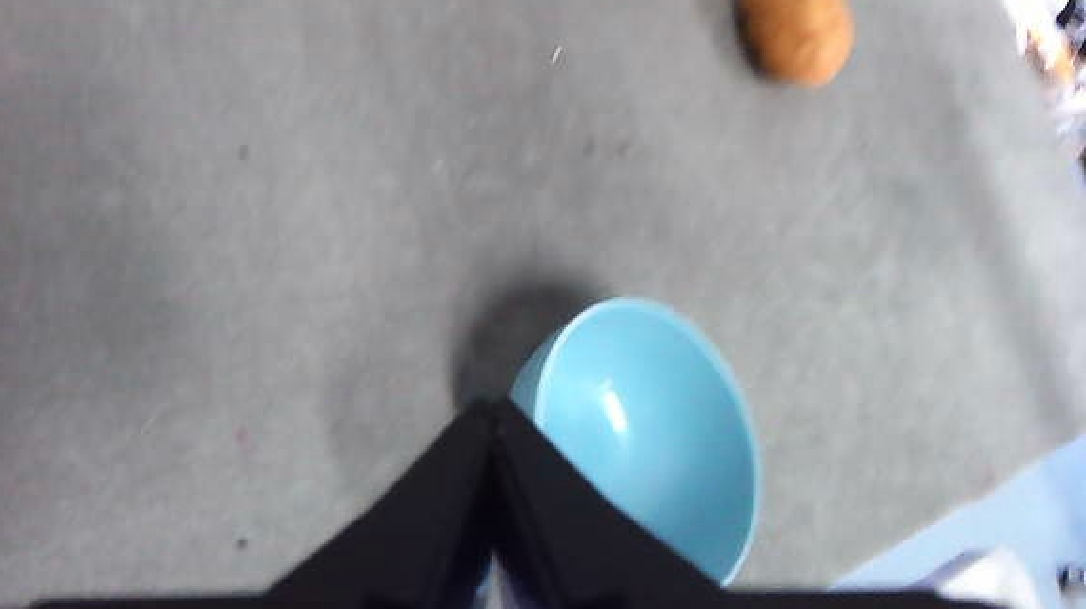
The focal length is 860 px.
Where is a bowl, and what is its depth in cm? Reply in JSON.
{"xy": [625, 389], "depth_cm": 39.2}
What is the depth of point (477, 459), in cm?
10.8
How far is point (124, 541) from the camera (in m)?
0.272
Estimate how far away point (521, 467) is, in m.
0.105
